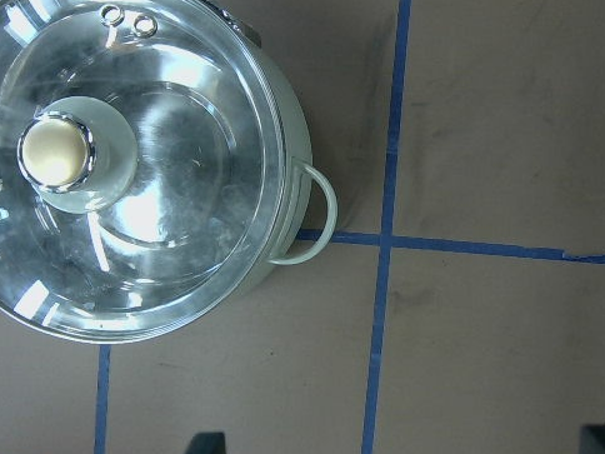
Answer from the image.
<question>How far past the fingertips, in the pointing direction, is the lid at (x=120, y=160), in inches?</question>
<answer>7.4 in</answer>
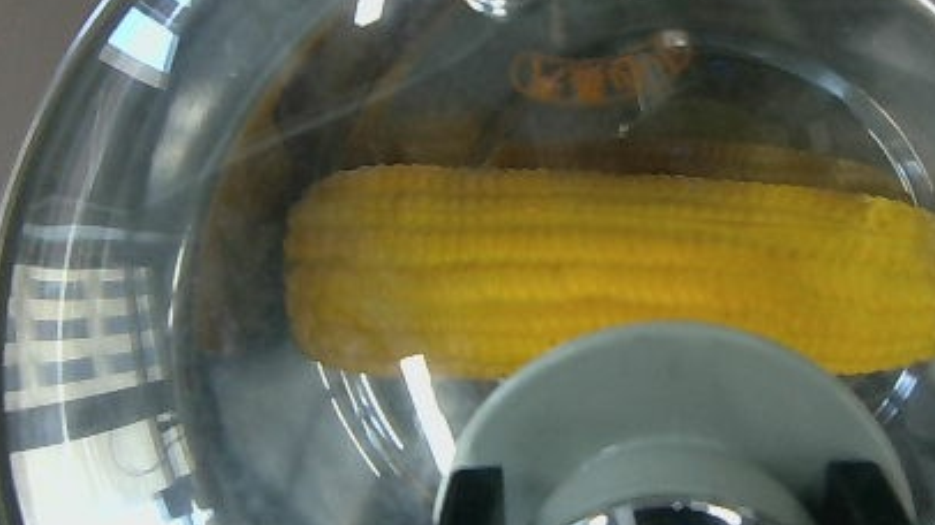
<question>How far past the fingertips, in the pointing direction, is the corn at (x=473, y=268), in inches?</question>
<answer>3.2 in</answer>
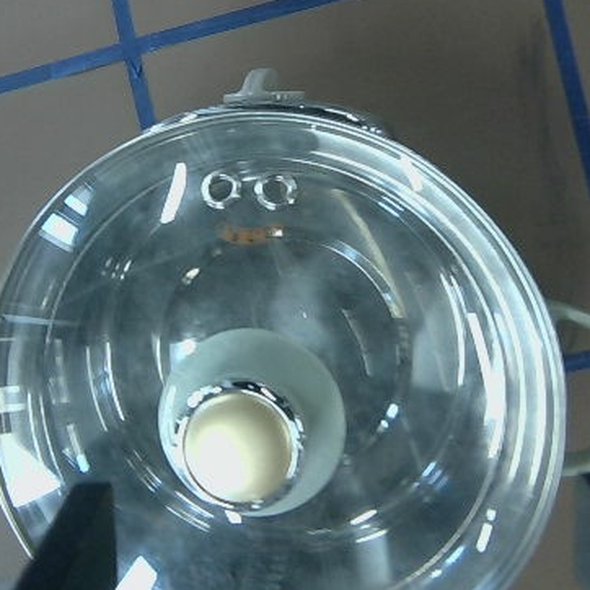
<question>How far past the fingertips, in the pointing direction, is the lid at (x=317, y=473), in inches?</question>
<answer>4.2 in</answer>
